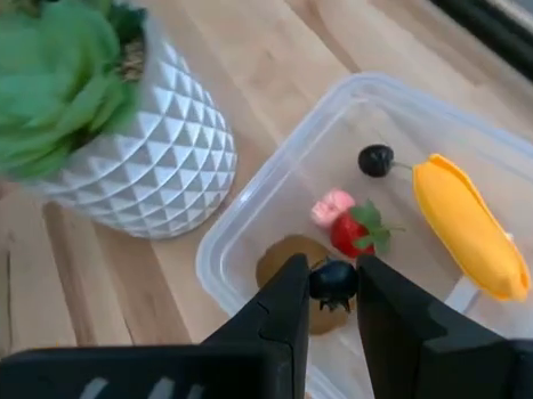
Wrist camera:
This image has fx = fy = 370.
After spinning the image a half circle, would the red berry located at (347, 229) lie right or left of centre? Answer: left
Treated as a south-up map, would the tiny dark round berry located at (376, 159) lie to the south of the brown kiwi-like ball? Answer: yes
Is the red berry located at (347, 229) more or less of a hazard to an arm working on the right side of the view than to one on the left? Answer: more
